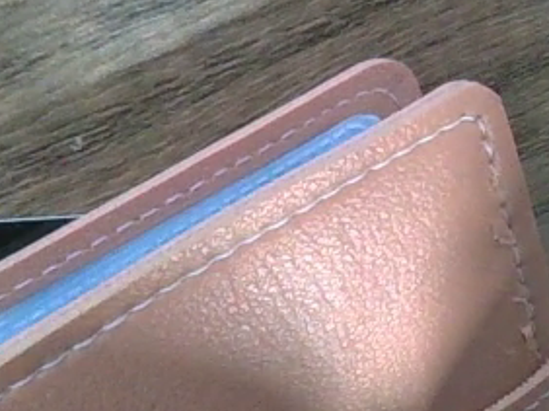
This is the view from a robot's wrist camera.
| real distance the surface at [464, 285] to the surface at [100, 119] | 4.5 cm. |
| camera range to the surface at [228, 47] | 8.9 cm. |
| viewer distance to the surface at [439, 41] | 9.7 cm. |
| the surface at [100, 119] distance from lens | 8.6 cm. |
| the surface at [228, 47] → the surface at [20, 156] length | 2.5 cm. |
